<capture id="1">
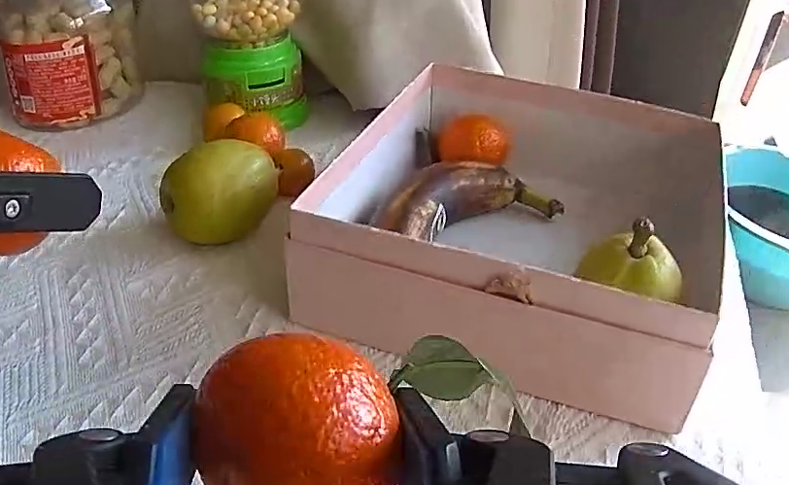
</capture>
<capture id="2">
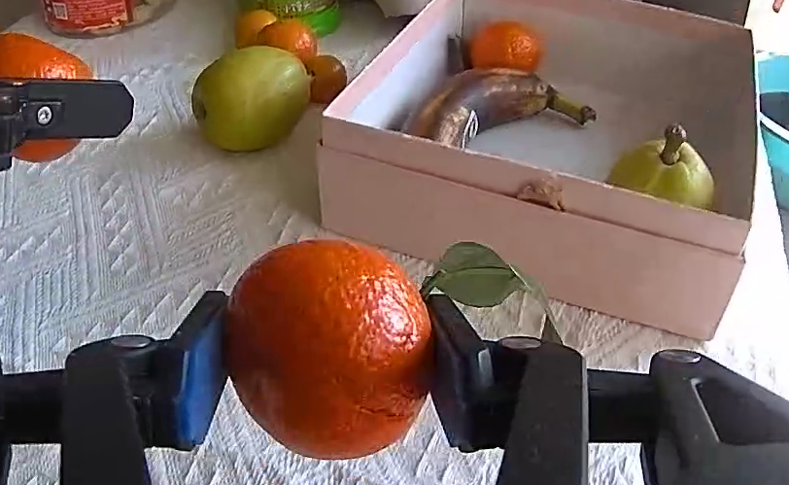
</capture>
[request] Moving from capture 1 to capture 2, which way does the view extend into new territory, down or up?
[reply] Down
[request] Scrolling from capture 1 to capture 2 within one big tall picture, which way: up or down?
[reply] Down
